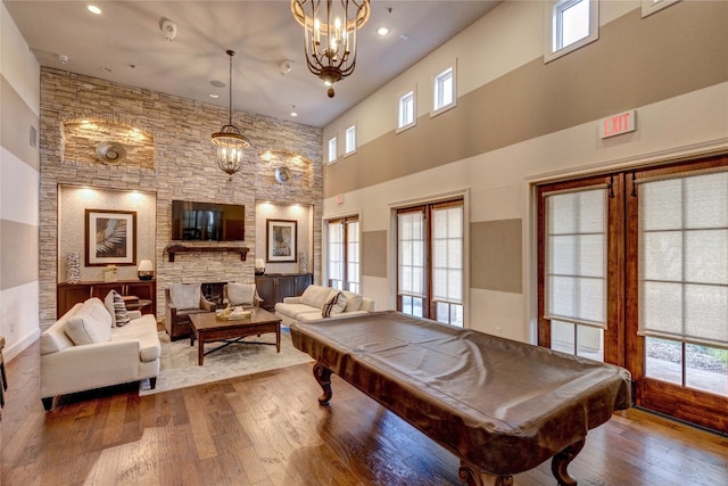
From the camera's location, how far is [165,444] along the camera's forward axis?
2578 millimetres

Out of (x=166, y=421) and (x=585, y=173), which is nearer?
(x=166, y=421)

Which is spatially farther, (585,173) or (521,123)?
(521,123)

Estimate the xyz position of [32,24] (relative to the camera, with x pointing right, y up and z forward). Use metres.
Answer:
(-4.63, 3.05, 4.66)

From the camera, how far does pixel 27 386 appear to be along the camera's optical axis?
12.0ft

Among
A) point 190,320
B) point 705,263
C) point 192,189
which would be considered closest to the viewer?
point 705,263

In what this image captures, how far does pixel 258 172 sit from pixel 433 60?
15.0 feet

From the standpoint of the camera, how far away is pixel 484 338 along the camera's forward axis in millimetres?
2635

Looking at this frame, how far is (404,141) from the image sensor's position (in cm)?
596

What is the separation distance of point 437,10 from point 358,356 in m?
4.53

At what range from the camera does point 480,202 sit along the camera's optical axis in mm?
4555

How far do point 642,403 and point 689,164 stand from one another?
2.19 m

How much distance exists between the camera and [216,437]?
268 cm

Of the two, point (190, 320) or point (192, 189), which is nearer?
point (190, 320)

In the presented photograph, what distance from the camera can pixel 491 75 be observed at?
441cm

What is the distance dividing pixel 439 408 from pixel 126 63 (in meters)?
7.11

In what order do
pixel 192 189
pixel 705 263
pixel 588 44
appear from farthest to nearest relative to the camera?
pixel 192 189
pixel 588 44
pixel 705 263

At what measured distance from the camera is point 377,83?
640 cm

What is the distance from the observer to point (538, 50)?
3883mm

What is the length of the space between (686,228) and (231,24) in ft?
18.9

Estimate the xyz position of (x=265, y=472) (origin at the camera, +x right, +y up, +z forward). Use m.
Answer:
(-0.66, -1.55, 2.25)

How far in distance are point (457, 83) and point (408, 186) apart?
1750mm

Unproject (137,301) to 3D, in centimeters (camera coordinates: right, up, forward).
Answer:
(-412, -105, 607)
